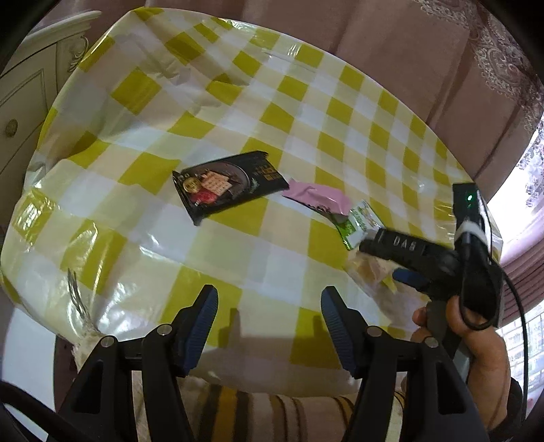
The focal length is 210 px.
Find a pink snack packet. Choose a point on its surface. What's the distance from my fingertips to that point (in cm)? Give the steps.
Where the fingertips would meet: pixel (268, 287), depth ≈ 13.1 cm
Pink snack packet: pixel (322, 198), depth ≈ 24.6 cm
Ahead = object depth - fingertip depth = 24.6 - 13.1 = 11.5 cm
Right of the fingertips ≈ 6.5 cm
Down from the fingertips ≈ -7.7 cm
Distance = √(ahead² + right² + down²) = √(11.5² + 6.5² + (-7.7)²) = 15.3 cm
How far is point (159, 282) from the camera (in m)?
0.151
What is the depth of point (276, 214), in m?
0.232
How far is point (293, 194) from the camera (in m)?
0.252
